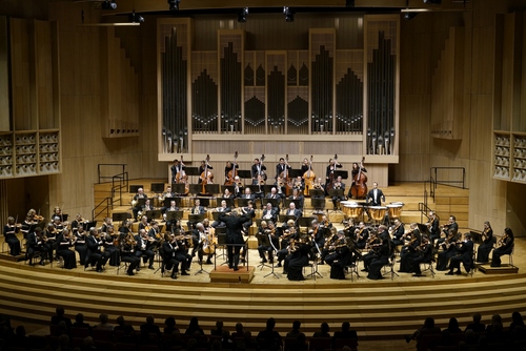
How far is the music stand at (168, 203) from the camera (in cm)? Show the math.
Edges: (163, 203), (181, 203)
Real span ~ 41.4 cm
Span in pixels = 181 - 163 = 18 px
Focal length ~ 780 px
Distance = focal length * real span / span in pixels = 780 * 41.4 / 18 = 1794.0 cm
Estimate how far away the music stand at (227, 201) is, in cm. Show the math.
Edges: (216, 202), (233, 203)
Real span ~ 38.3 cm
Span in pixels = sqrt((233 - 216)**2 + (203 - 202)**2) = 17 px
Distance = focal length * real span / span in pixels = 780 * 38.3 / 17 = 1757.3 cm
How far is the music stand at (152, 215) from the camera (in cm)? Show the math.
Edges: (144, 214), (161, 210)
Real span ~ 35.8 cm
Span in pixels = sqrt((161 - 144)**2 + (214 - 210)**2) = 17 px
Distance = focal length * real span / span in pixels = 780 * 35.8 / 17 = 1642.6 cm
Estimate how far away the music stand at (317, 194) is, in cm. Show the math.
Edges: (309, 193), (324, 193)
Real span ~ 33.7 cm
Span in pixels = 324 - 309 = 15 px
Distance = focal length * real span / span in pixels = 780 * 33.7 / 15 = 1752.4 cm
